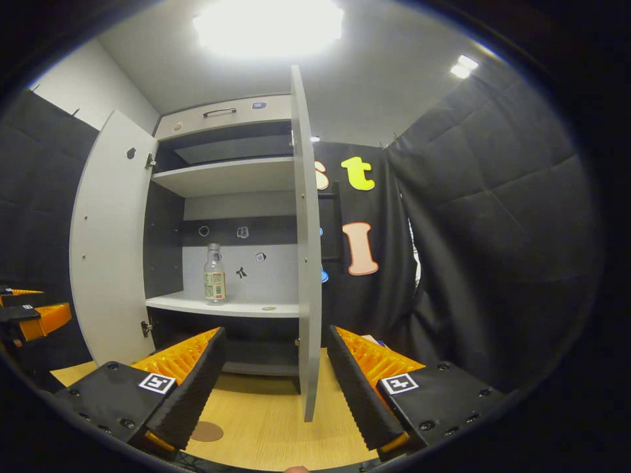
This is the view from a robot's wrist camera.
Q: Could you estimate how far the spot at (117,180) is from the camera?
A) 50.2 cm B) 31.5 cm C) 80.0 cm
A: B)
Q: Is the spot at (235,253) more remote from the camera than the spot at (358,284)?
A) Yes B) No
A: B)
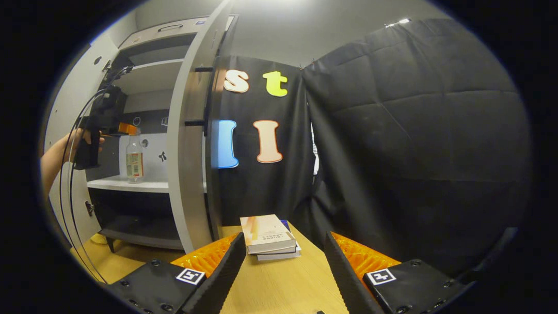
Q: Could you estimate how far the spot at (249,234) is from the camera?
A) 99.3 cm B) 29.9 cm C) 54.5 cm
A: C)
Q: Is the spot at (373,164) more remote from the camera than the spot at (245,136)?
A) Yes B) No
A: B)
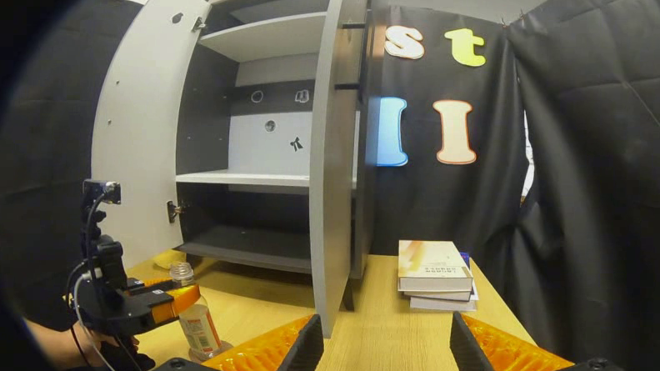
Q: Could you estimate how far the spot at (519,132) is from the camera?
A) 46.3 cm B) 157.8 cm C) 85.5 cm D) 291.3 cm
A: C)
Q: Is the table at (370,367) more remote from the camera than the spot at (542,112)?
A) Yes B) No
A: B)
